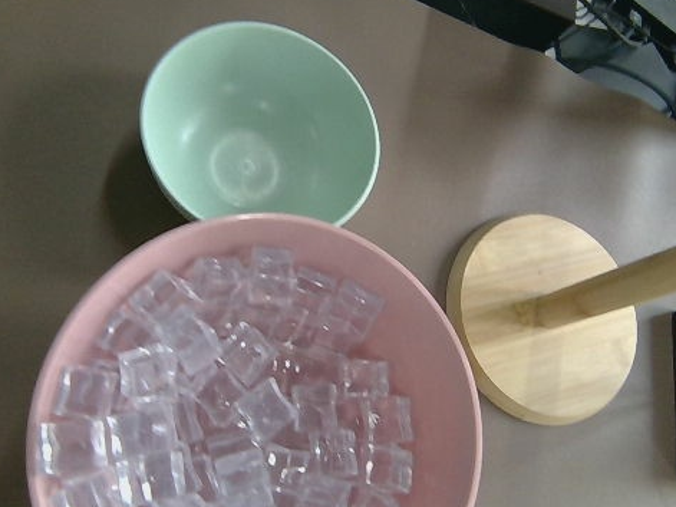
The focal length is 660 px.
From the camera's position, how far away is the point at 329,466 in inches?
13.73

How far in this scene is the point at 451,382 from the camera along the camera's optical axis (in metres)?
0.338

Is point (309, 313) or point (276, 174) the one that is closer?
point (309, 313)

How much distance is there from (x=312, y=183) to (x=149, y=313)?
15.4 centimetres

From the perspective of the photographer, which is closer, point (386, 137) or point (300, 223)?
point (300, 223)

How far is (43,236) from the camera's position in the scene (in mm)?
377

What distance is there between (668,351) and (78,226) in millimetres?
441

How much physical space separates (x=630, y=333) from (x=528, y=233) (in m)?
0.107

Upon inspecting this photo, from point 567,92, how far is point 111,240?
1.297 feet

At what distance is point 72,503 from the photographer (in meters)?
0.276

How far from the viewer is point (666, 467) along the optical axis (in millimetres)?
480

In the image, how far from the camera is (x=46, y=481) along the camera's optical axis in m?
0.263

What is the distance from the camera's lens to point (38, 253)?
1.222 feet

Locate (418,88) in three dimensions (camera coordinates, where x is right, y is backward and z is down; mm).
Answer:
(61, -514, -126)

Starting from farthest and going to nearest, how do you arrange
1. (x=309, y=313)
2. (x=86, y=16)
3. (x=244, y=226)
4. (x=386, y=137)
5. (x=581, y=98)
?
(x=581, y=98), (x=386, y=137), (x=86, y=16), (x=309, y=313), (x=244, y=226)

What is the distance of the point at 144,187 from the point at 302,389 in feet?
0.525

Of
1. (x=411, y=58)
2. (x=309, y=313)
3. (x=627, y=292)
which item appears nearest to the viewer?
(x=309, y=313)

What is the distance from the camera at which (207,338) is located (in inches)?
13.09

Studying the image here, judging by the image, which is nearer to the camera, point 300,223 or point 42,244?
point 300,223

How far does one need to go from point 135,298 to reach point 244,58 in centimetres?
17.2

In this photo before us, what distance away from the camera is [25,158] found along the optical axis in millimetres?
388

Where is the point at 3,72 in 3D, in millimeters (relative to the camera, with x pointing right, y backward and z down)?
(-200, -400, -108)

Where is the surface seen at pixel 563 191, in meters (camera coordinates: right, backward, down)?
(0.179, -0.532, -0.049)
